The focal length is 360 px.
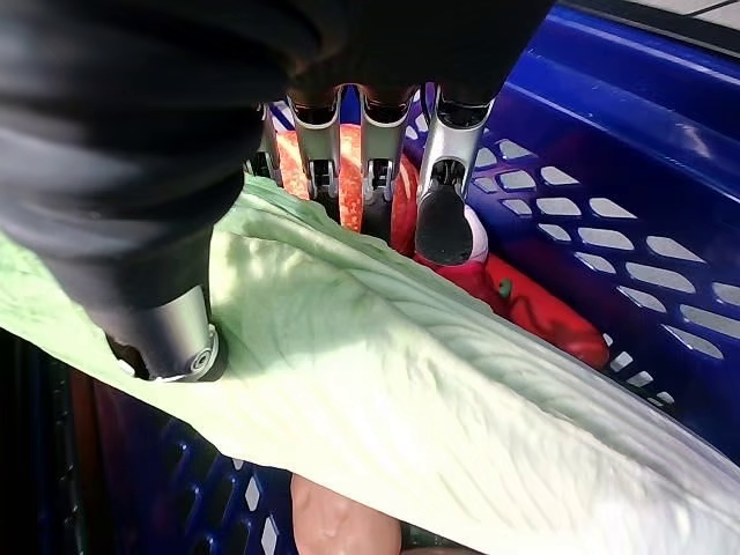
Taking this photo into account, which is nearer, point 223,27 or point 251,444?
point 223,27

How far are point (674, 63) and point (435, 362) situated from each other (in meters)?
0.141

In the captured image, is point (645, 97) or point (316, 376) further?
point (645, 97)

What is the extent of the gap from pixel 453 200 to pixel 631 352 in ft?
0.647

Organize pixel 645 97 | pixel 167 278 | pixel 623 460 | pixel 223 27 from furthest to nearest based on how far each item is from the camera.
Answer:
pixel 645 97 → pixel 623 460 → pixel 167 278 → pixel 223 27

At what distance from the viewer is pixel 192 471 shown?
0.206m

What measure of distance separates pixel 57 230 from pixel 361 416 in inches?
3.36

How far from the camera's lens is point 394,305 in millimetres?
111

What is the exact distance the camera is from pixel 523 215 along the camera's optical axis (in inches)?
9.88

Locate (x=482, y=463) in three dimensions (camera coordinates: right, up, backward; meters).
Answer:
(0.038, -0.049, -0.106)

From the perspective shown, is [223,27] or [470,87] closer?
[223,27]

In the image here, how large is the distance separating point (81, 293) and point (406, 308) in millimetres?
80

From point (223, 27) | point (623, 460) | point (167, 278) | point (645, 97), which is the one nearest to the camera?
point (223, 27)

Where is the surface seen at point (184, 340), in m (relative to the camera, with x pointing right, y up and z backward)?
(-0.038, -0.010, -0.084)

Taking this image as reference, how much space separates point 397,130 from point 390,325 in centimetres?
6.6

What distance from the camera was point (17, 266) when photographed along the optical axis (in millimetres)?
125

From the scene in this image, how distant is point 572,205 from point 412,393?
169mm

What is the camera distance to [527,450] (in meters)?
0.104

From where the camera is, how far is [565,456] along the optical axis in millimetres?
103

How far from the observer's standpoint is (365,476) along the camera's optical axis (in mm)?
114

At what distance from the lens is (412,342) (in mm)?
107

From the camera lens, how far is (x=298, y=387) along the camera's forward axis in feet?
0.358

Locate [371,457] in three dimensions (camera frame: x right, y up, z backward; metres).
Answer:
(0.006, -0.049, -0.111)
